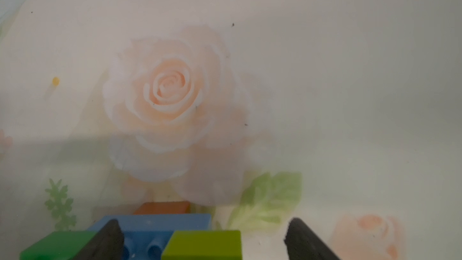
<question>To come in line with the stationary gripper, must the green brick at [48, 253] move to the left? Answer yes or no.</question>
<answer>no</answer>
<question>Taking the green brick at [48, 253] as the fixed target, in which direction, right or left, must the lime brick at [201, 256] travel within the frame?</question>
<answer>left</answer>
